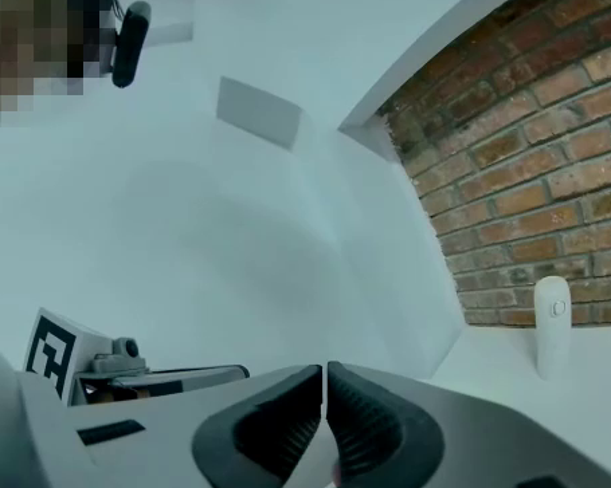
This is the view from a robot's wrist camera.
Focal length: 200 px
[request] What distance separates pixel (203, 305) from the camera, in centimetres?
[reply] 44.8 centimetres.
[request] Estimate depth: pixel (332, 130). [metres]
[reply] 0.495 metres.
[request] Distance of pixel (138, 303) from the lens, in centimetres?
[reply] 39.0 centimetres.
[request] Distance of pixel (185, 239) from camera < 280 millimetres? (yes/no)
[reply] No.
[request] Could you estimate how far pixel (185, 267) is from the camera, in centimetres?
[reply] 45.0 centimetres.
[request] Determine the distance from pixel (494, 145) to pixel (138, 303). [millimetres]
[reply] 872 millimetres.
